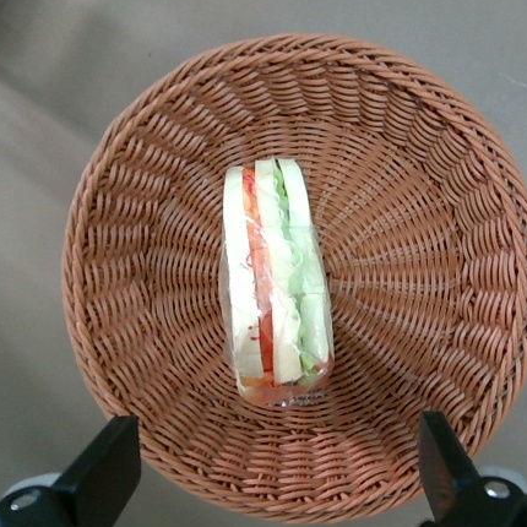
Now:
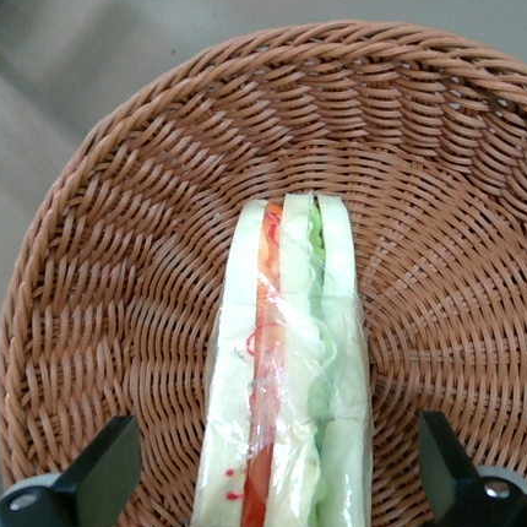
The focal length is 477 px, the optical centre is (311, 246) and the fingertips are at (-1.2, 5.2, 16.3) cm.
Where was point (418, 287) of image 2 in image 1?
[354, 216]
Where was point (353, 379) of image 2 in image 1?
[314, 272]
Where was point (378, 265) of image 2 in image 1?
[325, 203]
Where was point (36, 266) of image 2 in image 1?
[82, 232]
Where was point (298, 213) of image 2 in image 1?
[266, 174]
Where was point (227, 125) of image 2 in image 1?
[205, 114]
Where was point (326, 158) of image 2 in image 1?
[280, 130]
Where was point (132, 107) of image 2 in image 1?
[136, 108]
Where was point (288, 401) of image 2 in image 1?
[277, 288]
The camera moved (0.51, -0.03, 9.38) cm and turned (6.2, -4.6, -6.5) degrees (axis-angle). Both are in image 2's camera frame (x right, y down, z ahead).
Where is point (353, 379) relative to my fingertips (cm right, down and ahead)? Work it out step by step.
Same point in image 1: (314, 272)
Lens distortion: small
Without the rotation = (314, 272) rotated by (-6.2, 4.6, 6.5) degrees = (347, 327)
Disparity in y = 327 - 379 = -52 px
Pixels from centre = 327 - 246 = 81 px
Depth = (focal length × move down - pixels from centre × move ahead) / disparity = (477 × (-0.03) - 81 × 9.38) / (-52) = (-14.31 - 759.78) / (-52) = -774.09 / (-52) = 14.9 cm
Right of the camera = (x - centre x) × depth / focal length = (353 - 311) × 14.9 / 477 = 1.3 cm
Down from the camera = (y - centre y) × depth / focal length = (379 - 246) × 14.9 / 477 = 4.2 cm
From the fingertips = (right, down, depth) - fingertips = (1.3, 4.2, 14.9) - (-1.2, 5.2, 16.3) = (2.5, -1.0, -1.4) cm
Between the fingers? maybe
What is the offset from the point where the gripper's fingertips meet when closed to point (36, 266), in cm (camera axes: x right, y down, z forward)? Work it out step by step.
Same point in image 1: (82, 232)
Lens distortion: small
Without the rotation = (82, 232) rotated by (-6.2, 4.6, 6.5) degrees = (127, 260)
Disparity in x = 127 - 36 = 91 px
Pixels from centre = 127 - 311 = -184 px
Depth = (focal length × move right - pixels from centre × move ahead) / disparity = (477 × 0.51 - (-184) × 9.38) / 91 = (243.27 - (-1725.92)) / 91 = 1969.19 / 91 = 21.6 cm
Right of the camera = (x - centre x) × depth / focal length = (36 - 311) × 21.6 / 477 = -12.5 cm
Down from the camera = (y - centre y) × depth / focal length = (266 - 246) × 21.6 / 477 = 0.9 cm
From the fingertips = (right, down, depth) - fingertips = (-12.5, 0.9, 21.6) - (-1.2, 5.2, 16.3) = (-11.3, -4.3, 5.3) cm
Between the fingers? no
